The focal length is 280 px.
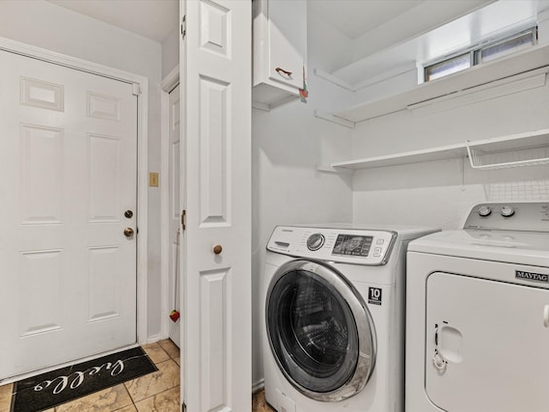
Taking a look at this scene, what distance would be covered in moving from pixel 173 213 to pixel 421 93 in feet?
6.62

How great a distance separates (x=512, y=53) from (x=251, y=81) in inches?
51.2

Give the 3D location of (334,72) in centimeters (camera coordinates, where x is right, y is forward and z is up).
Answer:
(47, 228, 107)

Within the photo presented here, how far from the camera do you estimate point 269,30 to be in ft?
4.86

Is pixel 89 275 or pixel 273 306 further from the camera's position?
pixel 89 275

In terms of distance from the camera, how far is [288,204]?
1.94 metres

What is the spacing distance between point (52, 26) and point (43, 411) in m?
2.38

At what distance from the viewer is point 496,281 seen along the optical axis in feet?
3.12

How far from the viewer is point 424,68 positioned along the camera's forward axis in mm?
2129

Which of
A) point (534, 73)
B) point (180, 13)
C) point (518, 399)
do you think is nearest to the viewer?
point (518, 399)

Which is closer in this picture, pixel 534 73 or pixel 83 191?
pixel 534 73

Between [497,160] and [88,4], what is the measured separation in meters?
2.82

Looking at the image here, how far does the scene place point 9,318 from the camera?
172 cm

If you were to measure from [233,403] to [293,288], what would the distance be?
2.06ft

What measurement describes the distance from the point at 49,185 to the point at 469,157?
8.66 feet

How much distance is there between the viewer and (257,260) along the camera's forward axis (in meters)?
1.75

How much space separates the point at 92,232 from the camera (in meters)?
2.03

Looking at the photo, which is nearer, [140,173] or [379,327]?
[379,327]

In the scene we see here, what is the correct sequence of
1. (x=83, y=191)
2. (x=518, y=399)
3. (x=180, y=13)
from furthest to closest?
(x=83, y=191) > (x=180, y=13) > (x=518, y=399)

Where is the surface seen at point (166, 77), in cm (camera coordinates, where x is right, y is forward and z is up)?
(-88, 225, 104)

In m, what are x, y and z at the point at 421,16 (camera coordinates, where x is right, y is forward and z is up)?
(1.06, 2.09, 1.38)

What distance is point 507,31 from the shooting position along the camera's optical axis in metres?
1.73

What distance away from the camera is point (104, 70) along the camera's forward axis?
2069 millimetres
